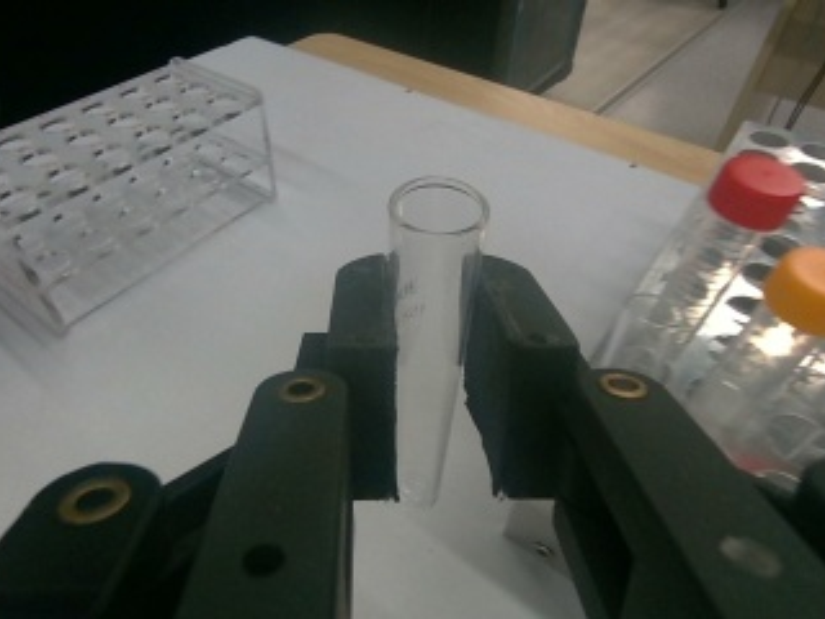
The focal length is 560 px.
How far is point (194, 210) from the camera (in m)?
0.347
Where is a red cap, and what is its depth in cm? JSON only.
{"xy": [756, 192], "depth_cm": 14.2}
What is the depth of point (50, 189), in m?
0.254
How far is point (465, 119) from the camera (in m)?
0.447
